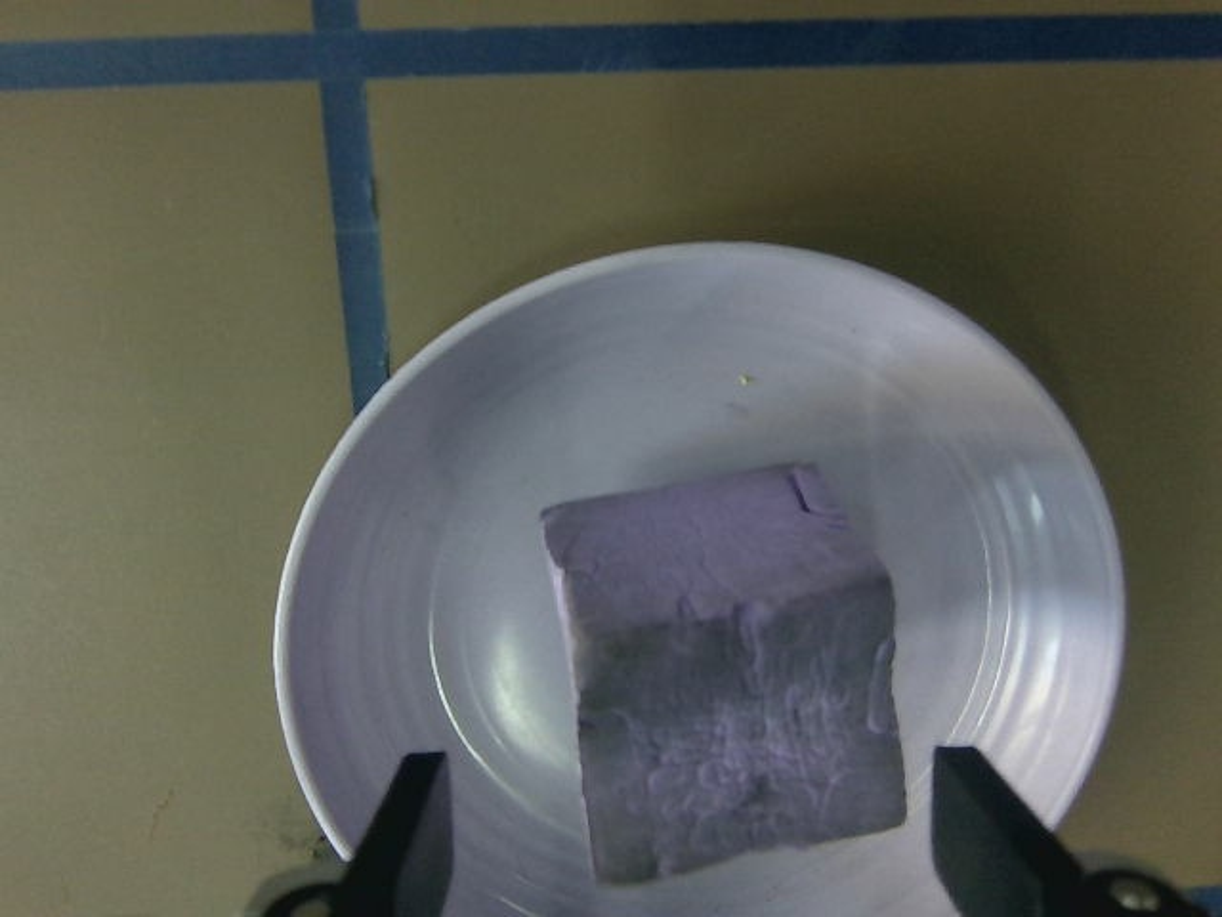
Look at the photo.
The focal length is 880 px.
### Which way does the plate at pixel (669, 363) have to go in the picture to reach the purple block at pixel (728, 612)? Up or down? Format: JSON
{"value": "down"}

### width of the purple block at pixel (728, 612) less than 3 inches? Format: JSON
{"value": true}

